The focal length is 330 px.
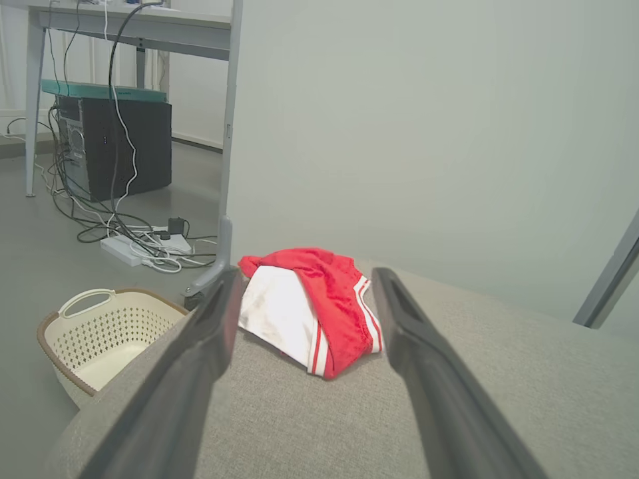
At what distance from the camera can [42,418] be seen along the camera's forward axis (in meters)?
0.582

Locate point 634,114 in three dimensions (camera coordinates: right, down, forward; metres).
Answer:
(0.611, -0.243, 0.622)

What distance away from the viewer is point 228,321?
8.4 centimetres

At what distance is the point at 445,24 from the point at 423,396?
81.5 cm

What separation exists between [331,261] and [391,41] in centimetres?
55.1

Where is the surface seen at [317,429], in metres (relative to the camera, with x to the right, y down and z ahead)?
(-0.002, 0.156, 0.259)

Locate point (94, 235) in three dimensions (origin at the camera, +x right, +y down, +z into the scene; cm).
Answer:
(-90.3, -1.5, 129.1)

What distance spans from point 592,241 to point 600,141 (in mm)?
213

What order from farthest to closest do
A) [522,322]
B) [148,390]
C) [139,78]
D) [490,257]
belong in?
1. [139,78]
2. [490,257]
3. [522,322]
4. [148,390]

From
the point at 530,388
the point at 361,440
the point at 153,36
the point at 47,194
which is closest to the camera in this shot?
the point at 361,440

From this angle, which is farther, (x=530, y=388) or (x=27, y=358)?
(x=27, y=358)

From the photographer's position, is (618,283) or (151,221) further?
(151,221)

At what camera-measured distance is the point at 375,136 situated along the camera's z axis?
0.799 m

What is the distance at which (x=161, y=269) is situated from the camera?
3.703 ft

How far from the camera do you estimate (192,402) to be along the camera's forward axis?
0.064 meters

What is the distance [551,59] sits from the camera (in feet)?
2.107

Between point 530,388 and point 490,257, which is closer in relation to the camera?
point 530,388

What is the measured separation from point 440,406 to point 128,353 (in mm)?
868

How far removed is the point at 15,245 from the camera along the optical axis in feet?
3.701

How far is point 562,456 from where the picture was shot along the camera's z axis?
0.852ft

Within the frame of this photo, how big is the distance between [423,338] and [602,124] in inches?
32.45

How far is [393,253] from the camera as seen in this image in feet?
2.856

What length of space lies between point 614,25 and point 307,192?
709 mm
